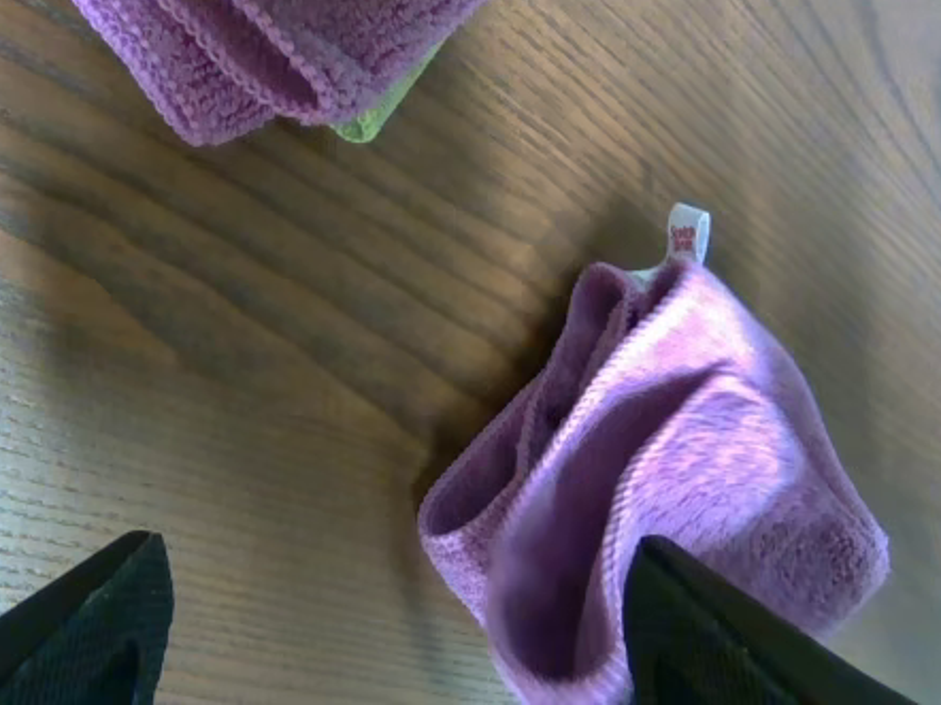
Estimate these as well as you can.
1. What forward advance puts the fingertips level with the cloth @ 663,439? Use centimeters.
8.2 centimeters
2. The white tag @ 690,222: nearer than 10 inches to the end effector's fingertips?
yes
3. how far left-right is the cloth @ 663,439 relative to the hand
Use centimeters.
right 7.4 centimeters
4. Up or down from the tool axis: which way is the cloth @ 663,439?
down
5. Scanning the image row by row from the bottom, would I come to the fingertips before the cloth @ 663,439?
yes
